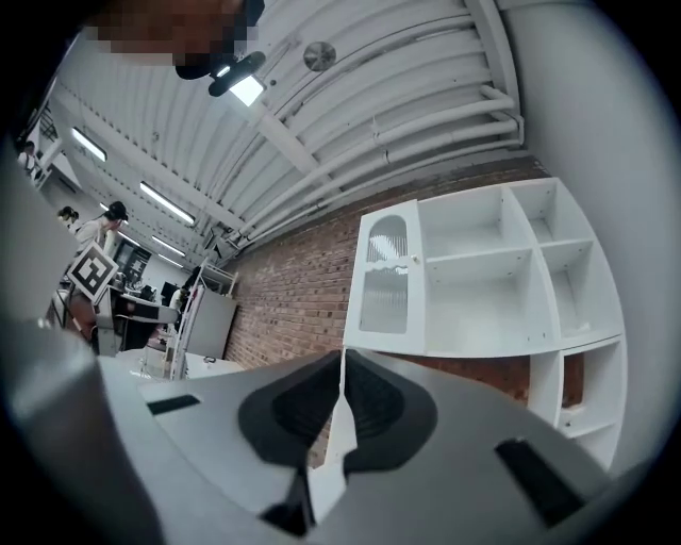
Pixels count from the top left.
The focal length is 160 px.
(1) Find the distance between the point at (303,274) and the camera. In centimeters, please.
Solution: Estimated at 145.2 centimeters.
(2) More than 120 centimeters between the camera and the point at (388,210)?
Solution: no
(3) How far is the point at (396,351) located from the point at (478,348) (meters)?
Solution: Just about 0.380 meters.
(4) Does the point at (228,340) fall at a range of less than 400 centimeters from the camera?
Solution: yes
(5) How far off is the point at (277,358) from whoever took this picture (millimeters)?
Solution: About 1195 millimeters.
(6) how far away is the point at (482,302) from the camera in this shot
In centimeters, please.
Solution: The camera is 55.9 centimeters from the point at (482,302).
